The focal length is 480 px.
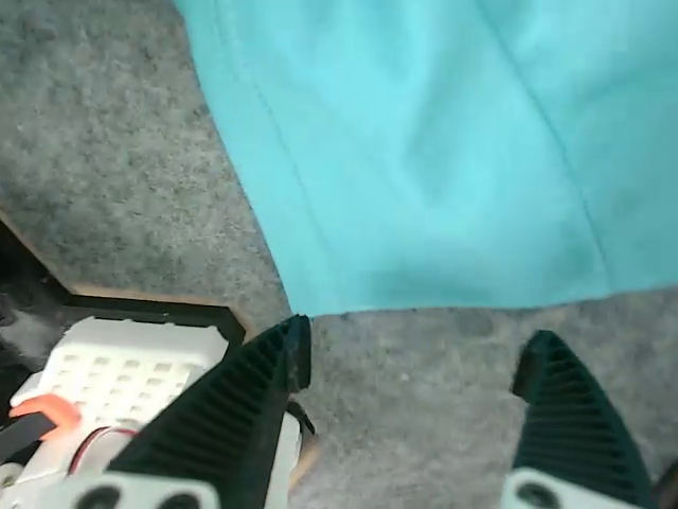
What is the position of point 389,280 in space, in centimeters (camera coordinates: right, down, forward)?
(1.3, 0.8, 15.5)

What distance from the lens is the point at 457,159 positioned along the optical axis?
0.134 metres

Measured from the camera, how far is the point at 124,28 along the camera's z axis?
0.123m

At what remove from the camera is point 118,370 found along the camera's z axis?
158 millimetres

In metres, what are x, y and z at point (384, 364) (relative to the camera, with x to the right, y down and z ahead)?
(0.013, 0.040, 0.173)

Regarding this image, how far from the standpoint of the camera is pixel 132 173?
0.143 m

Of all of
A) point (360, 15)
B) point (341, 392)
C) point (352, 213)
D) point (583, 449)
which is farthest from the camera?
point (341, 392)

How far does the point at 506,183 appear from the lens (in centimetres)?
13.7

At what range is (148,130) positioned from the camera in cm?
13.6

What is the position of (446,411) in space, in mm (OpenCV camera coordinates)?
(37, 60, 182)

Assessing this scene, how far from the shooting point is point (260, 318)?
0.547ft

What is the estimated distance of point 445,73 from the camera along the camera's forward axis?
12.4cm

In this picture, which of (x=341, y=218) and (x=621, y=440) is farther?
(x=341, y=218)

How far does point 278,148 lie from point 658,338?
13.7 centimetres

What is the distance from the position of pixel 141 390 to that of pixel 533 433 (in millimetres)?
128

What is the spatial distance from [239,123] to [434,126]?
54mm

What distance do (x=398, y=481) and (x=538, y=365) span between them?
0.398ft

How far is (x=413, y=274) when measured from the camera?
0.152 meters

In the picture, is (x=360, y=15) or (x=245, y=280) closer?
(x=360, y=15)

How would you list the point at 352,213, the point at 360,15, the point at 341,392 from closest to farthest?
the point at 360,15 < the point at 352,213 < the point at 341,392

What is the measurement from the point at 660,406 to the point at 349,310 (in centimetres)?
11.9

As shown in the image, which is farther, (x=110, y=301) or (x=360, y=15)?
(x=110, y=301)
